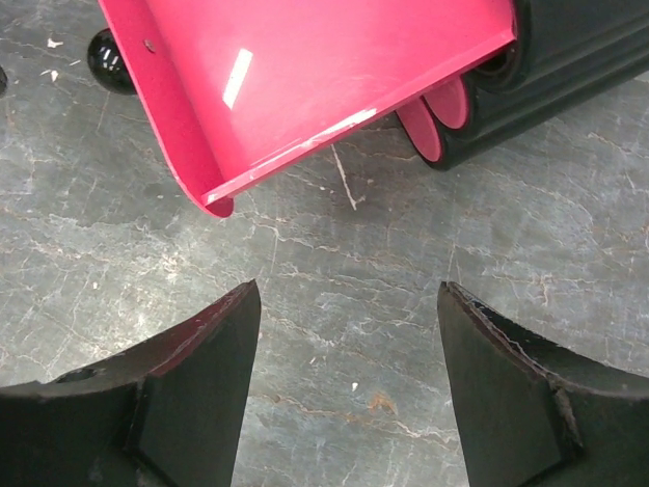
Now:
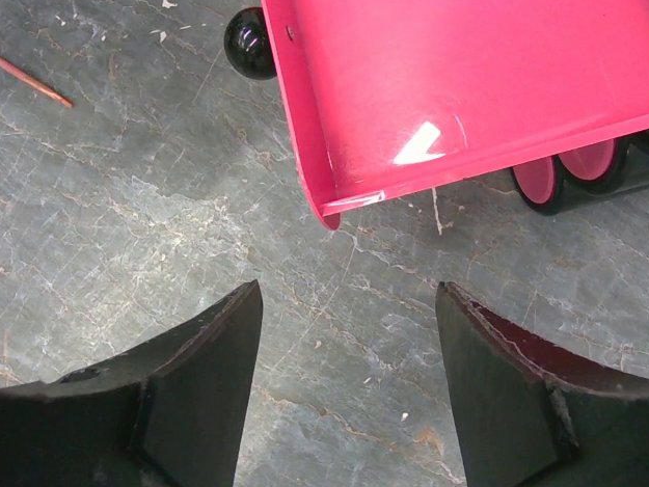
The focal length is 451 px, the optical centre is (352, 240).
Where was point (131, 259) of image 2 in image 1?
[63, 293]
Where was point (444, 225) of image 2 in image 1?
[358, 200]
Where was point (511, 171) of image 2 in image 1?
[409, 138]
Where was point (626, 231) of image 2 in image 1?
[526, 171]
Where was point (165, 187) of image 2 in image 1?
[84, 218]
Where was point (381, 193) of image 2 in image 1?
[252, 171]
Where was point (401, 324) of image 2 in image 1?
[334, 301]
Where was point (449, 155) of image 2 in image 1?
[314, 128]
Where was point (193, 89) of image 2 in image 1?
[94, 120]
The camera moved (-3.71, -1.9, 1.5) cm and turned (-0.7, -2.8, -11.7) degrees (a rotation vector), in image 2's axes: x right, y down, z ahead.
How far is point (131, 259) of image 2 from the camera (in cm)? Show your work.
Match in image 1: (63, 293)
Lens distortion: small
Without the rotation = (63, 293) rotated by (0.7, 2.8, 11.7) degrees = (89, 230)
Parallax in x = 89 − 131 = -42 px
Pixels from centre = 89 − 352 = -263 px
Depth = (focal length × move right − pixels from centre × move ahead) ÷ parallax = (451 × (-3.71) − (-263) × 1.5) ÷ (-42) = (-1673.21 − (-394.5)) ÷ (-42) = -1278.71 ÷ (-42) = 30.4 cm
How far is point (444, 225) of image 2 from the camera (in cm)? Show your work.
Match in image 1: (358, 200)
Lens distortion: small
Without the rotation = (358, 200) rotated by (0.7, 2.8, 11.7) degrees = (389, 199)
Parallax in x = 389 − 444 = -55 px
Pixels from centre = 389 − 352 = 37 px
Depth = (focal length × move right − pixels from centre × move ahead) ÷ parallax = (451 × (-3.71) − 37 × 1.5) ÷ (-55) = (-1673.21 − 55.5) ÷ (-55) = -1728.71 ÷ (-55) = 31.4 cm
